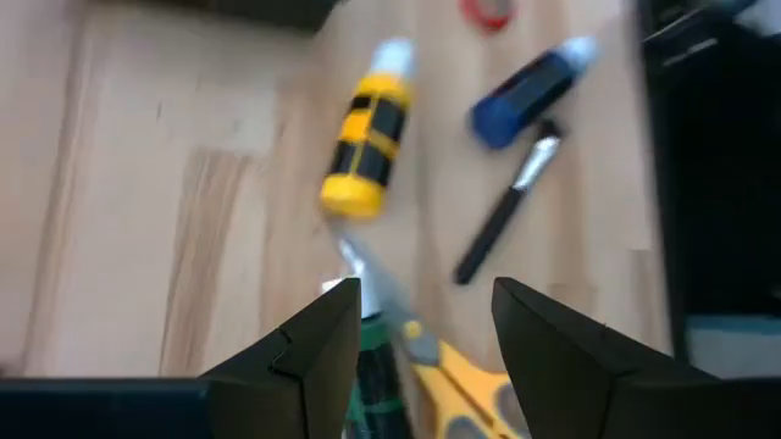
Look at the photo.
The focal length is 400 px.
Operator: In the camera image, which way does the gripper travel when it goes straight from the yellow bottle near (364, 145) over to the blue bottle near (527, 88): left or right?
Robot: right
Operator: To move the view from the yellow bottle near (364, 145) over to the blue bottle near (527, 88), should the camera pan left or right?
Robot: right
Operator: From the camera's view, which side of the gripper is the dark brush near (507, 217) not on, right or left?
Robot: left
